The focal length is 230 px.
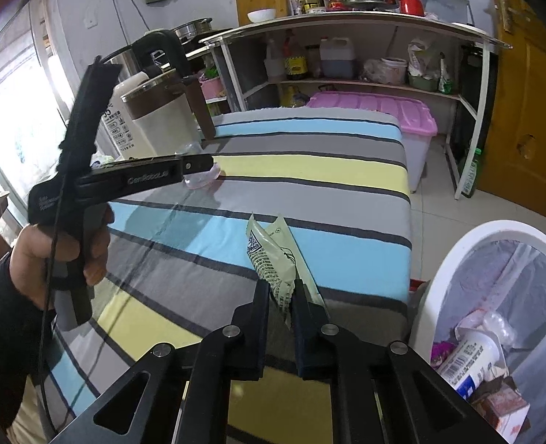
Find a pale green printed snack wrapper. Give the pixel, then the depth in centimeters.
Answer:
(274, 262), 12.9 centimeters

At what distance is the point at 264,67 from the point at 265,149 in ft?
3.45

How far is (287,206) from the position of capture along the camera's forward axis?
195 millimetres

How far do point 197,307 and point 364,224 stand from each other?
0.458 feet

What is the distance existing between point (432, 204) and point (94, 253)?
1.05 m

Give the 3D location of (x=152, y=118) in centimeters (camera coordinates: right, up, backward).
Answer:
(-15.7, 13.6, -24.0)

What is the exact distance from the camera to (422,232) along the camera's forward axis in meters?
0.71

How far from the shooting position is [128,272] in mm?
184

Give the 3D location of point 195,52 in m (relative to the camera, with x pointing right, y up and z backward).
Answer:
(-0.335, 0.736, -0.730)

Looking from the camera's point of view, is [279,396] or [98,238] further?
[98,238]

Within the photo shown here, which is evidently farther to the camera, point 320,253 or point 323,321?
point 320,253

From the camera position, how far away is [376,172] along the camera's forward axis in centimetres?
20.1

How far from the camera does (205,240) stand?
0.619 ft

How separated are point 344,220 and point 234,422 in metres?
0.16

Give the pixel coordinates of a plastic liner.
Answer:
(477, 276)

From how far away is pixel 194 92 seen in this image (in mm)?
229

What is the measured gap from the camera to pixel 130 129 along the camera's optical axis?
0.952 ft

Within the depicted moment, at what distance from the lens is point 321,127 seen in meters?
0.28

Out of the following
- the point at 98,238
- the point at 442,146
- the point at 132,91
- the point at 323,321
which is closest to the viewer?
the point at 323,321
